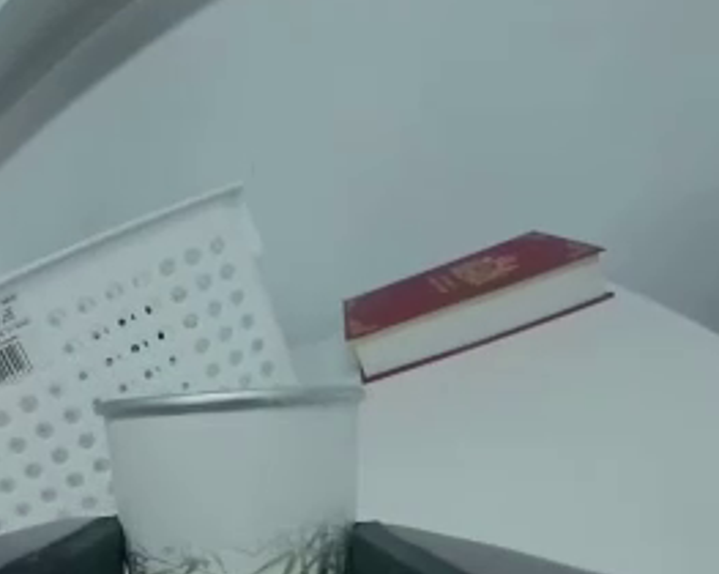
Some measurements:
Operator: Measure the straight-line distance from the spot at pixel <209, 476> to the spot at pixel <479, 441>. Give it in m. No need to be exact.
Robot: 0.28 m.
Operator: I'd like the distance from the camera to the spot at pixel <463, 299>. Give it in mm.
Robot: 453 mm.
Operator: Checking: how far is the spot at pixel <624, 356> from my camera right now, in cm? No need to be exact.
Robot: 35 cm.
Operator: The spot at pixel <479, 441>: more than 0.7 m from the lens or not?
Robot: No.
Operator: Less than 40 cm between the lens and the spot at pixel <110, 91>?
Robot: No.
